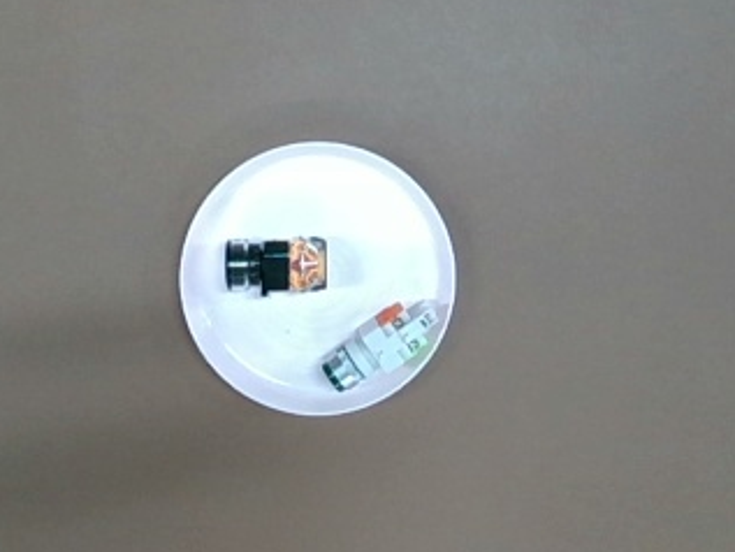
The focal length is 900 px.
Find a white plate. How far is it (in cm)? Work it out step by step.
Position in the image: (314, 189)
Edges: (179, 278), (455, 278)
Apparent size = 455 - 179 = 276 px
Physical size ≈ 18.6 cm
Distance = focal length · physical size / apparent size = 900 · 18.6 / 276 = 60.7 cm
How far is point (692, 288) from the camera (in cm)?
62.6
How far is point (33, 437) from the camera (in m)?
0.631
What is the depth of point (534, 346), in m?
0.629
